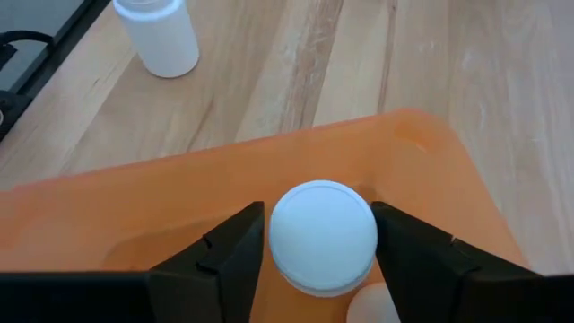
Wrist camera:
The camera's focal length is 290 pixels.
Quick sanity check: is the round white cap located at (321, 224) closer than 30 millimeters to the end effector tips? (yes/no)
Answer:
yes
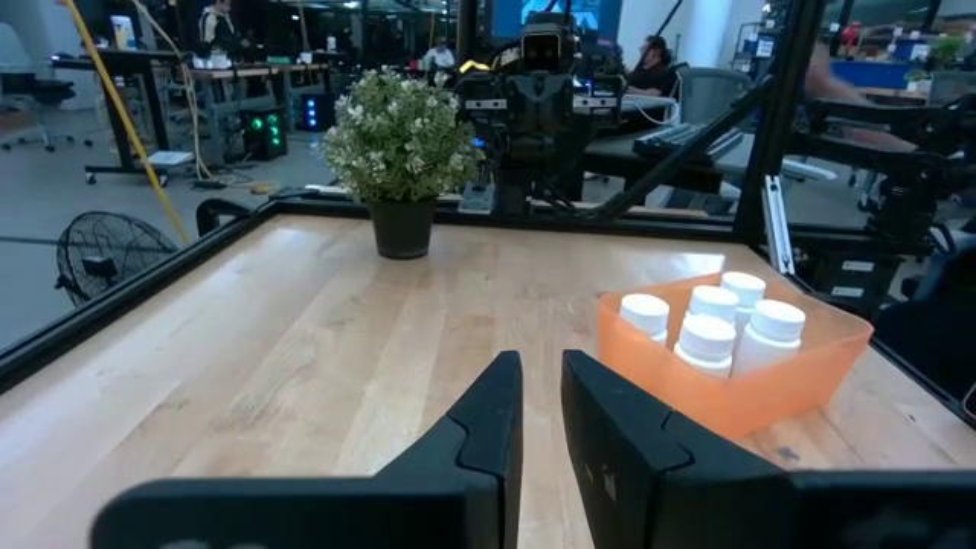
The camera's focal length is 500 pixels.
Quick sanity check: is the round white cap located at (778, 321) closer than 100 millimeters to the end effector tips? (yes/no)
Answer:
no
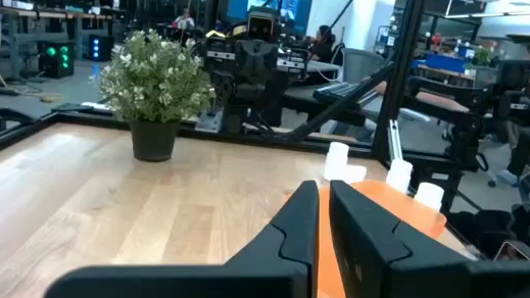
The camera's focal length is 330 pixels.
Quick sanity check: is the round white cap located at (429, 194) closer than 600 millimeters to the end effector tips? (yes/no)
Answer:
yes
